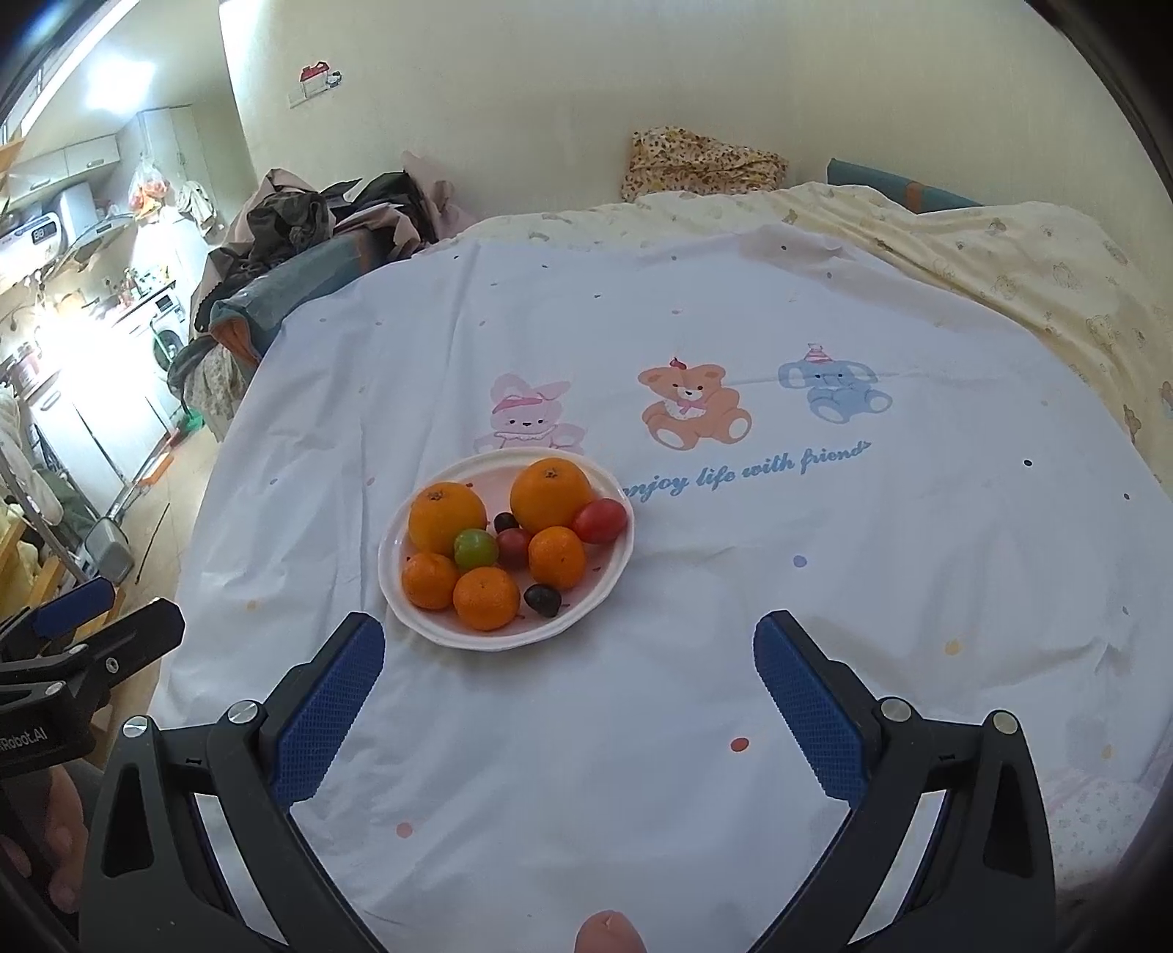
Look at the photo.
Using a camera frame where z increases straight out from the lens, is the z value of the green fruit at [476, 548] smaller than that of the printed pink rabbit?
yes

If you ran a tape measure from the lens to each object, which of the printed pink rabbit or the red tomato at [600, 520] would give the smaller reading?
the red tomato

